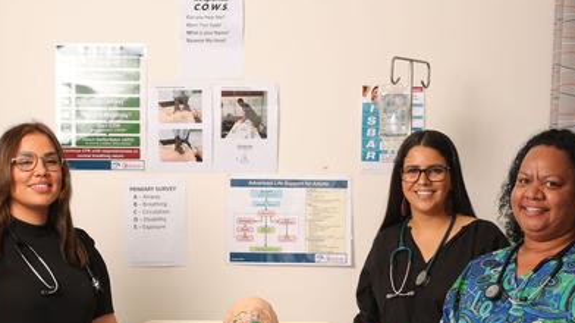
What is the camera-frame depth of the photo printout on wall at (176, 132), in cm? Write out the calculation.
Edge pixels: (179, 85), (179, 170)
True span across the view ≈ 32.0 cm
Span in pixels = 170 - 85 = 85 px
Focal length ≈ 660 px
Depth = focal length * true span / span in pixels = 660 * 32.0 / 85 = 248.5 cm
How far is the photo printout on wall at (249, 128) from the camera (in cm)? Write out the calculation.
Edge pixels: (247, 86), (247, 172)
True span across the view ≈ 32.2 cm
Span in pixels = 172 - 86 = 86 px
Depth = focal length * true span / span in pixels = 660 * 32.2 / 86 = 247.1 cm
